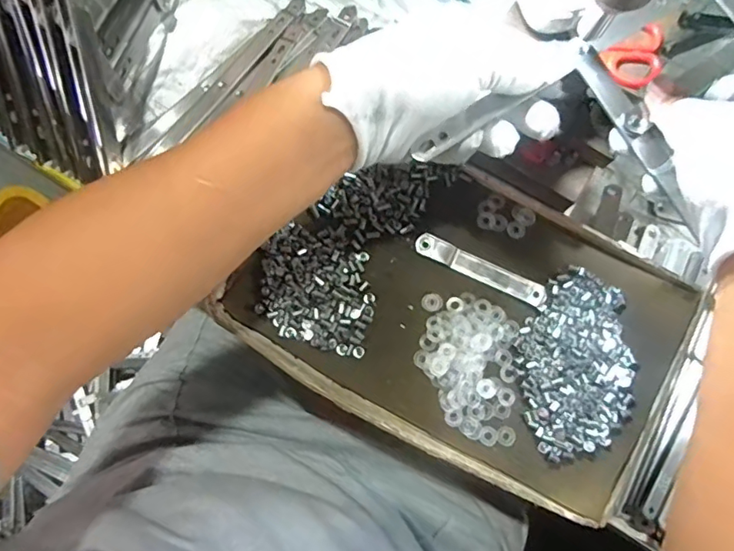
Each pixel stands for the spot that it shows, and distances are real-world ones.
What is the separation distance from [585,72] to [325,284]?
213mm

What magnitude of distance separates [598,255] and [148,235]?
305 mm

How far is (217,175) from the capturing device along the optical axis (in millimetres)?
264

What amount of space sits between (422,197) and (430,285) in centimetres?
6.7

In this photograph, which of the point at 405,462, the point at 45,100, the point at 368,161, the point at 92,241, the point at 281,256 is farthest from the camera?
the point at 405,462

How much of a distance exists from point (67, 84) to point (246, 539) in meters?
0.352

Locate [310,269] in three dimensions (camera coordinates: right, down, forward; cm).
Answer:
(-4.0, -0.4, 38.1)

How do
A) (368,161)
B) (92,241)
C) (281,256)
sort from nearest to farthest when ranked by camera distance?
1. (92,241)
2. (368,161)
3. (281,256)

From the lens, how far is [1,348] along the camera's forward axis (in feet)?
0.793

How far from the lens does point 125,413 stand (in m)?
0.530

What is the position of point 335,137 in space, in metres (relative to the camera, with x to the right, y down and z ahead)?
(-0.016, -0.070, 0.274)

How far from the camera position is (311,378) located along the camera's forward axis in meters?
0.365

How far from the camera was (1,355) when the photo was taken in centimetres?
24.2

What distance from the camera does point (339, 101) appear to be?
26.1 cm

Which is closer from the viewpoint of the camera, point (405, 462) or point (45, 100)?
point (45, 100)

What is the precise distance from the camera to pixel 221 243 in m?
0.281

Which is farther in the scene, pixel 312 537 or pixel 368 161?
pixel 312 537

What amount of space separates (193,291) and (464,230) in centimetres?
20.2

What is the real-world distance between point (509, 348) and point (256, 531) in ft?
0.672

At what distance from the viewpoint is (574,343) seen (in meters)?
0.376

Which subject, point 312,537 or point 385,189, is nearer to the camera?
point 312,537

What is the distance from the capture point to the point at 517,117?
0.318 m

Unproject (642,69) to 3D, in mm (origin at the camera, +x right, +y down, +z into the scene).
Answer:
(197, -147, 384)
